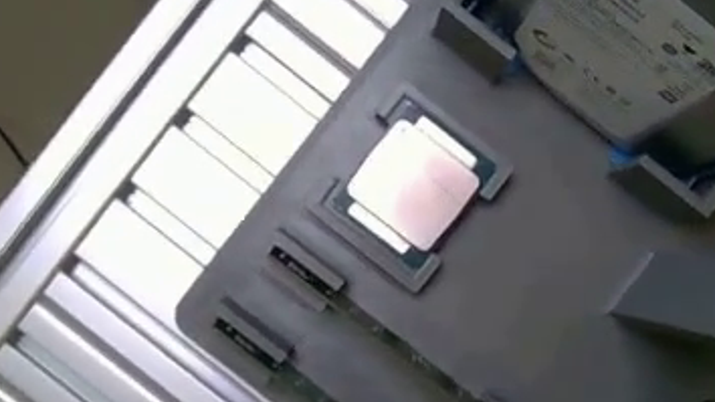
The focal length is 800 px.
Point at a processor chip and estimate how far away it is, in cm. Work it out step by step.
Pixel: (413, 184)
Edges: (376, 233), (451, 138)
Apparent size = √((451 − 376)² + (233 − 138)²) = 121 px
Real size ≈ 4.8 cm
Distance from the camera = focal length × real size / apparent size = 800 × 4.8 / 121 = 31.7 cm
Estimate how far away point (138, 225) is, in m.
0.339
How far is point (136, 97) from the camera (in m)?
0.340
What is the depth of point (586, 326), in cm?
33.1
